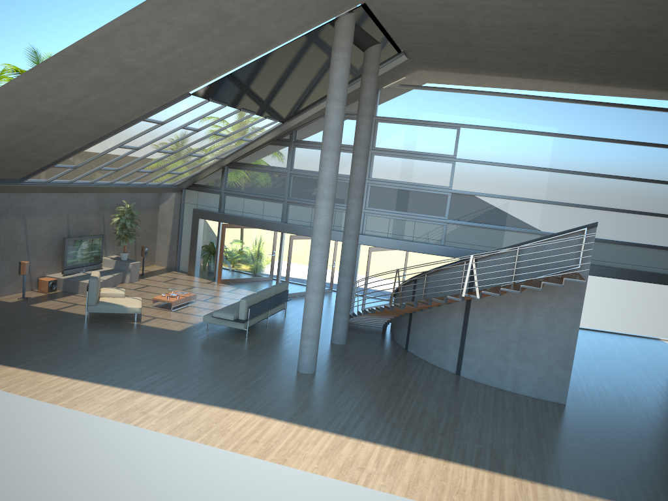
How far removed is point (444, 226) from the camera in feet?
55.1

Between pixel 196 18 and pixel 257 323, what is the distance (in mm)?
7482

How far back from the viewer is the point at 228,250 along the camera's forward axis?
18954 millimetres

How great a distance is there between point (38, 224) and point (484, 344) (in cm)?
1171

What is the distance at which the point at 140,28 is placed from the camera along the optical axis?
27.8ft

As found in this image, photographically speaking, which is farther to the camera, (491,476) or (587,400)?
(587,400)

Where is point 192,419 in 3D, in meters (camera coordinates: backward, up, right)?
(-8.95, -2.61, -2.18)

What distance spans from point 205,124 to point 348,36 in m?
4.74

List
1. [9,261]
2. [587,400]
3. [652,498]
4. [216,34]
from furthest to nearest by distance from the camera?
[9,261], [587,400], [216,34], [652,498]

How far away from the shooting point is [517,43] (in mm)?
12192

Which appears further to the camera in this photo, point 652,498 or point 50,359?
point 50,359

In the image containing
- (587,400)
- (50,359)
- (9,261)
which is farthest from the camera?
(9,261)

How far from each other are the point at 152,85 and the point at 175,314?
20.3 feet

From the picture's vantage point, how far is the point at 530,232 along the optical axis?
53.8 ft

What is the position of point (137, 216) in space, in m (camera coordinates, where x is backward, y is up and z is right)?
(-19.39, 1.15, -6.57)

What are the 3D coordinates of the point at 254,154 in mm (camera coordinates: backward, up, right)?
(-18528, 3061, -2559)

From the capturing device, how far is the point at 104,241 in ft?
58.8

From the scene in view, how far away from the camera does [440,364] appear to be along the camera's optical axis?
12831 millimetres

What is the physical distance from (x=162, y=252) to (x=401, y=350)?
10.5 meters

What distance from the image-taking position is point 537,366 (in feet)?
37.8

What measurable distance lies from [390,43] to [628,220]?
8.49 metres

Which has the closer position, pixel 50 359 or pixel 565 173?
pixel 50 359

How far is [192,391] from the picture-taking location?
9.99 metres
